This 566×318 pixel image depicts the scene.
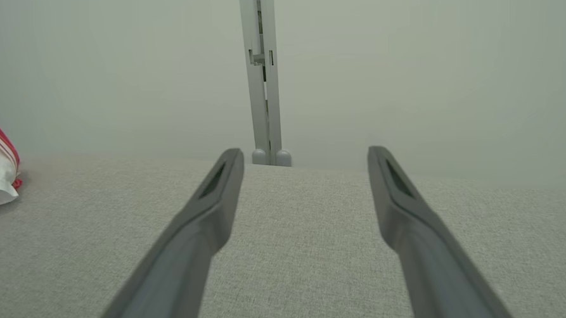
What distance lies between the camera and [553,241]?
0.32 metres

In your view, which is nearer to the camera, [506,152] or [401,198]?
[401,198]

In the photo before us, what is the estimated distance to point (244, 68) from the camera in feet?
2.51

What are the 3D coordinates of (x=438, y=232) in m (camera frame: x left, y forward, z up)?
(-0.038, 0.076, -0.018)

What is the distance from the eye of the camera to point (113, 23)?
78.3 centimetres

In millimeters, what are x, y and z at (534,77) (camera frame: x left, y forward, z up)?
(-546, 635, 175)

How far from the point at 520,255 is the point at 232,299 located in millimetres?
278

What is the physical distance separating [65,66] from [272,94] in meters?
0.60

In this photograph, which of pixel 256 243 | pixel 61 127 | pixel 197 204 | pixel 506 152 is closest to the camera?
pixel 197 204

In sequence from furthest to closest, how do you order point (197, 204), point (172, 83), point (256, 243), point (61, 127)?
point (61, 127)
point (172, 83)
point (256, 243)
point (197, 204)

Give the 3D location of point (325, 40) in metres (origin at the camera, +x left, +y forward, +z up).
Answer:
(-0.098, 0.692, 0.270)

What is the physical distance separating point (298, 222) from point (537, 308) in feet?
0.74

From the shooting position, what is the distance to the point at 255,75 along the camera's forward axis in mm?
768

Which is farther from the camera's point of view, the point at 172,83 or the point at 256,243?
the point at 172,83

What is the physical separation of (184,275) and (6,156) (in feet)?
1.73

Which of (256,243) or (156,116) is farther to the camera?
(156,116)

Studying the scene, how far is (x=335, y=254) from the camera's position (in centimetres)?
31.4

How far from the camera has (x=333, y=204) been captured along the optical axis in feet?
1.28

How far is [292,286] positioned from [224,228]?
0.22 m

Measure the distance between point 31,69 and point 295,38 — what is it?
2.602 feet

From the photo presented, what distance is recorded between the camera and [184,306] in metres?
0.07

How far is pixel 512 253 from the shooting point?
0.31 m

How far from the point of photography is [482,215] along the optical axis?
36.4cm
